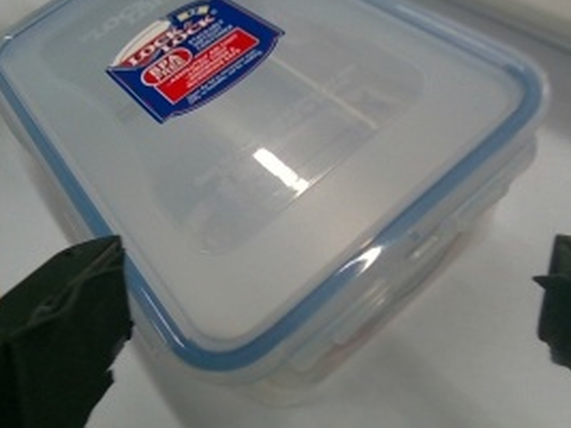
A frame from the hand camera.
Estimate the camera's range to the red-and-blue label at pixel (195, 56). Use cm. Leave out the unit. 16.1
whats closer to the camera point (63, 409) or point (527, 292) point (63, 409)
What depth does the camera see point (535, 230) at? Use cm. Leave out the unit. 17.1
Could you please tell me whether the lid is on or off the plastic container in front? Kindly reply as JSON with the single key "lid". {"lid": "on"}
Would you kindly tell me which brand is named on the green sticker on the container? The sticker is blue and red, reading Lock & Lock.
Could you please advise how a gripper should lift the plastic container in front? Grip opposite sides gently, keeping it level.
